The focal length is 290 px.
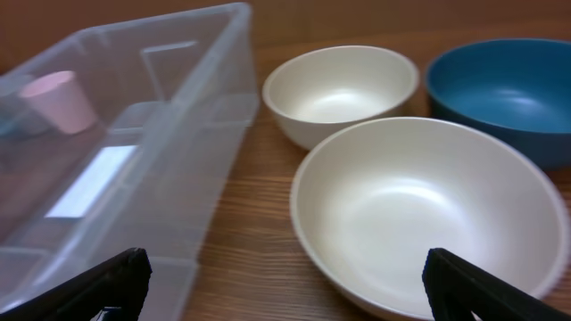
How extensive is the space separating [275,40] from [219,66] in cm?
35.7

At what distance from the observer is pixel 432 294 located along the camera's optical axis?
9.0 centimetres

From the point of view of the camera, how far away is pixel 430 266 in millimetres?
92

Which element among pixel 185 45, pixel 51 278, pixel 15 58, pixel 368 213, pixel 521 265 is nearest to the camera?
pixel 51 278

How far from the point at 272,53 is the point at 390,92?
303 millimetres

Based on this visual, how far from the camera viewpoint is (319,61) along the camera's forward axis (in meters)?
0.40

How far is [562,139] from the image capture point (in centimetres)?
21.5

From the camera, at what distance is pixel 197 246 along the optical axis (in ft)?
0.89

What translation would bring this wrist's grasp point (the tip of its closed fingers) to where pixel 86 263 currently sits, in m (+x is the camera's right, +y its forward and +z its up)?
(-0.090, 0.037, -0.013)

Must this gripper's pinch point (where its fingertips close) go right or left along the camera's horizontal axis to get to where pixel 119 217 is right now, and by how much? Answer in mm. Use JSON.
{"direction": "left", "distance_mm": 88}

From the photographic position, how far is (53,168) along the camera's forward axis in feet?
1.30

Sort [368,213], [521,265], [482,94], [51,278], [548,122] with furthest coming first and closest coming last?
1. [482,94]
2. [548,122]
3. [368,213]
4. [521,265]
5. [51,278]

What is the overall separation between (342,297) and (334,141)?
127 millimetres

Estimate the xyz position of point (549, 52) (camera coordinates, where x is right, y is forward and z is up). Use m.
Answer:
(0.284, 0.307, 0.114)

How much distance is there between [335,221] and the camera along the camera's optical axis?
25.6 centimetres

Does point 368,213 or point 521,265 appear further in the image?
point 368,213

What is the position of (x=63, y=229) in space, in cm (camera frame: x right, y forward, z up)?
(-24.7, 32.4, -7.9)

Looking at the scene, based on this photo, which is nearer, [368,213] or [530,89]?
[368,213]

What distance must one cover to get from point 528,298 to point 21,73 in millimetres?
487

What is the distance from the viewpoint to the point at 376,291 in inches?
8.44

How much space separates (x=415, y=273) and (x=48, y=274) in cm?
22.5

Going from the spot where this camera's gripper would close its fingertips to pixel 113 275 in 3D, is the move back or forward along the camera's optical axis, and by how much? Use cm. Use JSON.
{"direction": "back", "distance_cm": 1.8}

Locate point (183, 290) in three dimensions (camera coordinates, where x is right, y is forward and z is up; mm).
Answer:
(-85, 244, -111)

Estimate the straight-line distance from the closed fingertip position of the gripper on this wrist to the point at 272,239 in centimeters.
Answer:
18.0

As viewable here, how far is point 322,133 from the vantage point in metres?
0.28

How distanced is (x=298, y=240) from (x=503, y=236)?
0.16 m
